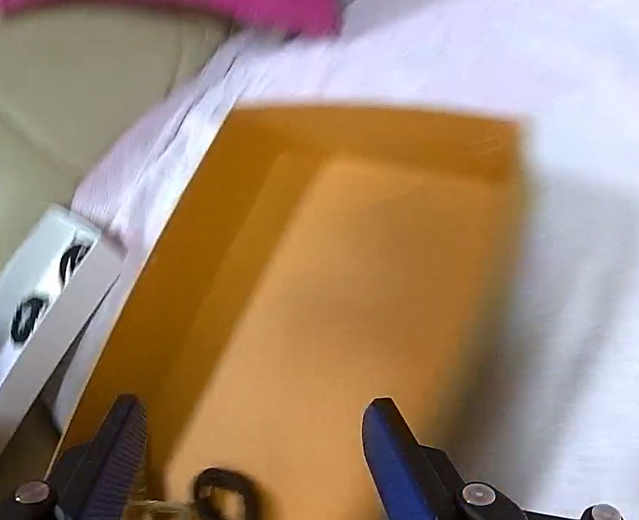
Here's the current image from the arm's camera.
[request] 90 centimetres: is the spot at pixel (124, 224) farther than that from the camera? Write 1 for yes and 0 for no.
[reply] 0
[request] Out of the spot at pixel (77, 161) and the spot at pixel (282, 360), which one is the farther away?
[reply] The spot at pixel (77, 161)
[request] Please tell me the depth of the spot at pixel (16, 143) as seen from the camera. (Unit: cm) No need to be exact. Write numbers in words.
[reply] Forty-one centimetres
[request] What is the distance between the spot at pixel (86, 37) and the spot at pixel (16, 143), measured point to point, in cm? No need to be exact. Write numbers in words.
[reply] Fifteen centimetres
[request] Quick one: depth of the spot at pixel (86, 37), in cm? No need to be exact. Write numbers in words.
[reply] Forty-three centimetres
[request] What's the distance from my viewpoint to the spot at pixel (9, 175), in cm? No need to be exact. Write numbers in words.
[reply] Forty-one centimetres
